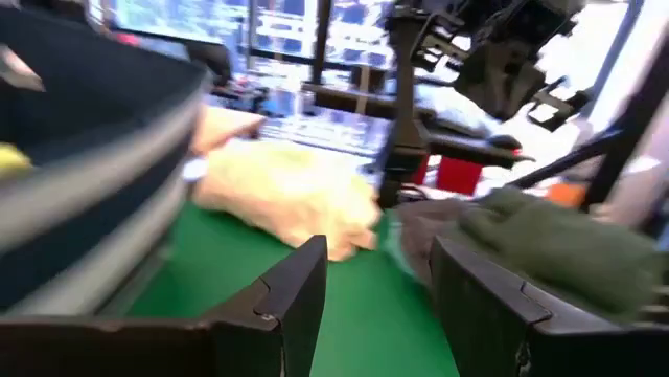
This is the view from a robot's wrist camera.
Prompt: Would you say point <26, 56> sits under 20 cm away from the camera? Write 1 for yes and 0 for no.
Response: 0

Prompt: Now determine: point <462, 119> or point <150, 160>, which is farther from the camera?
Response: point <462, 119>

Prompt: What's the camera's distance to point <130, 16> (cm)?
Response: 269.6

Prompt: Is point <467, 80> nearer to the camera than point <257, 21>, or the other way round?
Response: point <467, 80>

